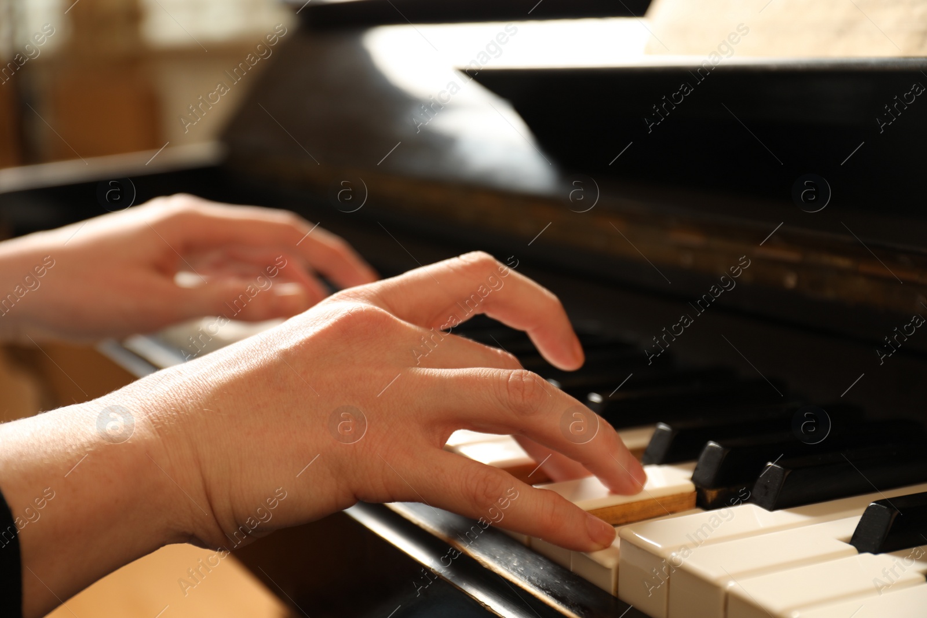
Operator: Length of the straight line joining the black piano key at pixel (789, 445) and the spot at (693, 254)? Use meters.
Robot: 0.118 meters.
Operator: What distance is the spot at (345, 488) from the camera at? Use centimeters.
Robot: 37.7 centimeters.
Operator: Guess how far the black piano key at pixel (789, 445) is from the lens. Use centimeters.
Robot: 40.3 centimeters.
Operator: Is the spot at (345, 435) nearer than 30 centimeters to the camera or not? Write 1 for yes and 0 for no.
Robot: 0
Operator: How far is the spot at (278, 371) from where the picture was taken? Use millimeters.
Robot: 378 millimeters.
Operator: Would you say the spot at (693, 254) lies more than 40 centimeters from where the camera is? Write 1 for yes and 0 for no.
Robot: 1
